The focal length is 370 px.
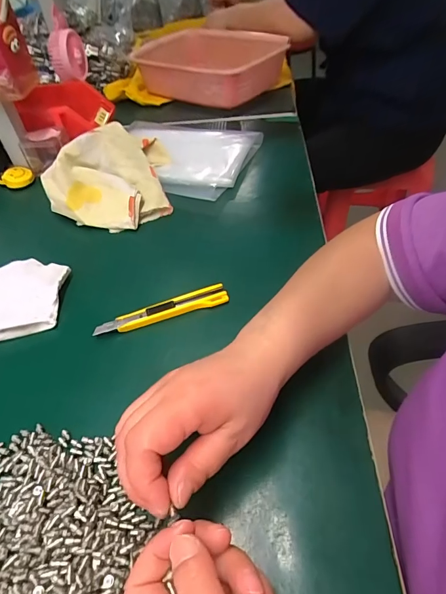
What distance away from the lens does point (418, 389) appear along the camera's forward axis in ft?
0.97

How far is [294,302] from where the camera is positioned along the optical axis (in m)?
0.30

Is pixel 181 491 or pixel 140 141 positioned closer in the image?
pixel 181 491

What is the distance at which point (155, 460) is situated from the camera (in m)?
0.20

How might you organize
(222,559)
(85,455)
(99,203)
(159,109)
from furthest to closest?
(159,109) → (99,203) → (85,455) → (222,559)

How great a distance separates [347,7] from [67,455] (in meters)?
0.93

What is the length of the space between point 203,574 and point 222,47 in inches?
37.44

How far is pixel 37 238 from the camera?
1.756 ft

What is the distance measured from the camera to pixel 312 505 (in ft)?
0.83

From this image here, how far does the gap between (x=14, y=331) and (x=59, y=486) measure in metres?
0.17

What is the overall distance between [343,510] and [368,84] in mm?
953

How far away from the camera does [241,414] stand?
0.23 meters

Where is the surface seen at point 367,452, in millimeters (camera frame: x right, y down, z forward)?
(107, 114, 276)

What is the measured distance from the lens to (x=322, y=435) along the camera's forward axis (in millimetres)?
290

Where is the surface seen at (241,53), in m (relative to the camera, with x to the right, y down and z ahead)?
(0.041, -0.535, 0.822)

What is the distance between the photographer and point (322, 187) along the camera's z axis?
1.05 m

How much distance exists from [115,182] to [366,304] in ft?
1.19

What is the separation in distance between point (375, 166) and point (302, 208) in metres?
0.69

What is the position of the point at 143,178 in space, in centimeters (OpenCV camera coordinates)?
(-10.8, -16.3, 51.4)

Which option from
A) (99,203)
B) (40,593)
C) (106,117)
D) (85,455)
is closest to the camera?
(40,593)

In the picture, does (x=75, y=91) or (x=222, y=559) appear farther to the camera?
(x=75, y=91)

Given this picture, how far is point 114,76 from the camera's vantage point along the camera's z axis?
85.4 centimetres

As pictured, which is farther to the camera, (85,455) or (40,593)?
(85,455)
